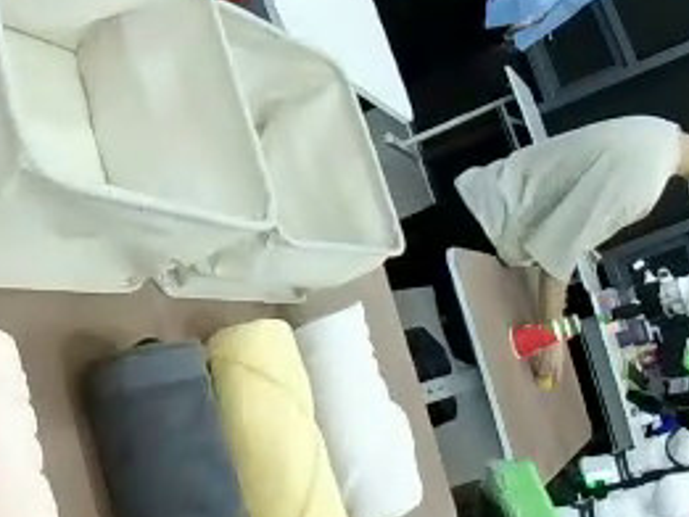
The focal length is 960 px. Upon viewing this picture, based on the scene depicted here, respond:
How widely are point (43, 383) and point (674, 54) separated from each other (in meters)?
4.653

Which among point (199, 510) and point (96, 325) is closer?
point (199, 510)

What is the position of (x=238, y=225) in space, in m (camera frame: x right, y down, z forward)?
(-0.068, -0.021, 0.620)

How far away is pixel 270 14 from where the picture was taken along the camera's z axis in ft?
4.307

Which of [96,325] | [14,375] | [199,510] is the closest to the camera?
[14,375]

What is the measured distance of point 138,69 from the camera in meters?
0.719

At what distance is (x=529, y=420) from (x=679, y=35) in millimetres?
3110

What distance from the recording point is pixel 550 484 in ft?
7.755

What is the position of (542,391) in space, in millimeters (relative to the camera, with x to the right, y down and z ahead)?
(528, 350, 2490)

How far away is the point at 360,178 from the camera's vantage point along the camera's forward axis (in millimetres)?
966

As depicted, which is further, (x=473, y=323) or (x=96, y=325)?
(x=473, y=323)

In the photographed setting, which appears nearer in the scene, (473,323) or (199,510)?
(199,510)

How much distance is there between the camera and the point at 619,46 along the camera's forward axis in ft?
15.761

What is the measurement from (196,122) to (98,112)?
87 millimetres

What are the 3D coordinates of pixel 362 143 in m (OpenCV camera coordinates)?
(0.020, -0.117, 0.976)

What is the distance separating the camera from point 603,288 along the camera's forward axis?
4.706 metres

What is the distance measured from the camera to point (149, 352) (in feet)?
1.969

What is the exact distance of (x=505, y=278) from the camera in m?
2.484

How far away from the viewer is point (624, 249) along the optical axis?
4.734 m

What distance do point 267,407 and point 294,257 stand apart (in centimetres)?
12.2

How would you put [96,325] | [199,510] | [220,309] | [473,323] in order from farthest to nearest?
[473,323] → [220,309] → [96,325] → [199,510]

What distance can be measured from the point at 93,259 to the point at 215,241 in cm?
8.2

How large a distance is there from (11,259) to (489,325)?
1765 mm
